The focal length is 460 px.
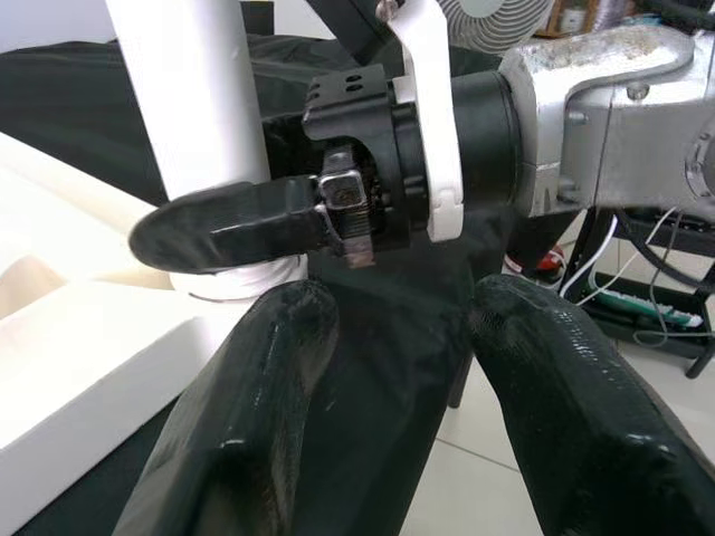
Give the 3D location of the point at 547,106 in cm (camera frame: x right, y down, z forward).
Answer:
(5.2, -4.5, 13.2)

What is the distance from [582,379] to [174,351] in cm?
15.3

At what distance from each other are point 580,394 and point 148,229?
13.3cm

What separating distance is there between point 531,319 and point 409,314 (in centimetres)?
16.1

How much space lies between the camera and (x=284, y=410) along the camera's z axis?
0.064 m

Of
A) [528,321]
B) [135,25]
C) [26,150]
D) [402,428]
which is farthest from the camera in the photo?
[26,150]

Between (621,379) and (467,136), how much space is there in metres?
0.097

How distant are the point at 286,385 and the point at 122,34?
0.128 meters

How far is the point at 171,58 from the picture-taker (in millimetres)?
134

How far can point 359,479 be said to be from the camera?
0.168m

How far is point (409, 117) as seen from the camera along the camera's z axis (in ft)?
0.454

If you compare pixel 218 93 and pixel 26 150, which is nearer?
pixel 218 93

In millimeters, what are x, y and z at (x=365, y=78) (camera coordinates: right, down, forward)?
(-1, -60, 147)

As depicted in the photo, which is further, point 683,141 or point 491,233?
point 491,233

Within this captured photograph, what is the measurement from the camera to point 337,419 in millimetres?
186

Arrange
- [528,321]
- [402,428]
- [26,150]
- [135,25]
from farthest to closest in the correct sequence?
[26,150] → [402,428] → [135,25] → [528,321]

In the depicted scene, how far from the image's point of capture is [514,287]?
86 mm

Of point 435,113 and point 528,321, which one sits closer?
point 528,321

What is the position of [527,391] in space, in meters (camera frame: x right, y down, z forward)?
(0.026, 0.021, 0.073)

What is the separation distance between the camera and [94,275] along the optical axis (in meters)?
0.209

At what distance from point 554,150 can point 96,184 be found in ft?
0.741

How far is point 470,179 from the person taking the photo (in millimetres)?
146

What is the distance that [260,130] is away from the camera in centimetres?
15.4
